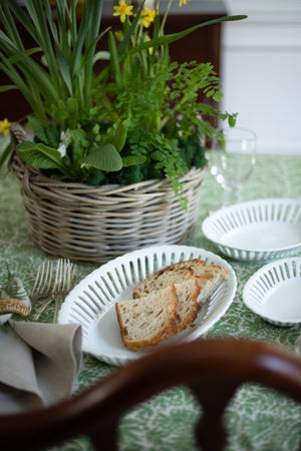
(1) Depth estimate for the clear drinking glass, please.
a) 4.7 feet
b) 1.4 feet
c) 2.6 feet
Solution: a
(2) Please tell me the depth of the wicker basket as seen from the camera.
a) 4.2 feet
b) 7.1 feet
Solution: a
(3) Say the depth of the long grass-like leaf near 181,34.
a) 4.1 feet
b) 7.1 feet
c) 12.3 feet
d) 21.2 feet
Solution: a
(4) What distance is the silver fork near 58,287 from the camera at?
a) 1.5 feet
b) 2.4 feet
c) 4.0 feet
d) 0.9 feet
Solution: c
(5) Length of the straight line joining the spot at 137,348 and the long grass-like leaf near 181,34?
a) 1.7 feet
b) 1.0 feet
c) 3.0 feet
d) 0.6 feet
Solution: a
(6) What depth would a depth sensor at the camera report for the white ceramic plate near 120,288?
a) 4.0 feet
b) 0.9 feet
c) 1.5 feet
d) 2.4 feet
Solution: a
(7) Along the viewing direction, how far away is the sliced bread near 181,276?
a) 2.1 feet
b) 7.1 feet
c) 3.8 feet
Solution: c
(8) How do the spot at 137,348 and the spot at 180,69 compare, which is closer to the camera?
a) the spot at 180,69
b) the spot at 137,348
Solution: b
